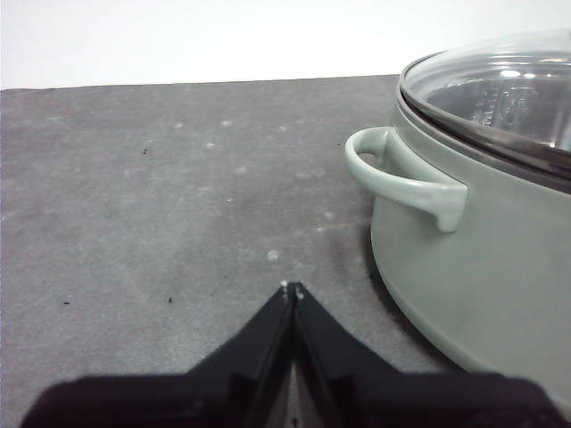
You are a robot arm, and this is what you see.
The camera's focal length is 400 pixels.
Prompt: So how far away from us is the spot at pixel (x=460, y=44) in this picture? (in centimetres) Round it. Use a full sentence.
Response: In this image, the depth of the spot at pixel (x=460, y=44) is roughly 76 cm.

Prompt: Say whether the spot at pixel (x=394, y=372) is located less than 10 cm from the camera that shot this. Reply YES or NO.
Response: YES.

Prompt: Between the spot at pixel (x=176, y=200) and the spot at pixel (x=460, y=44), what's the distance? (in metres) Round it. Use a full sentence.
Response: The 3D distance between the spot at pixel (x=176, y=200) and the spot at pixel (x=460, y=44) comes to 0.64 m.

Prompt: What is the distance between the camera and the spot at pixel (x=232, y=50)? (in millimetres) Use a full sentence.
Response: In this image, the depth of the spot at pixel (x=232, y=50) is roughly 716 mm.

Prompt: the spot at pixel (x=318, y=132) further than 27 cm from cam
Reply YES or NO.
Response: YES.

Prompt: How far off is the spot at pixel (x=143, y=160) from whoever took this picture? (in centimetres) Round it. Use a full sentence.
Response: Along the camera's viewing axis, the spot at pixel (x=143, y=160) is 47 cm out.

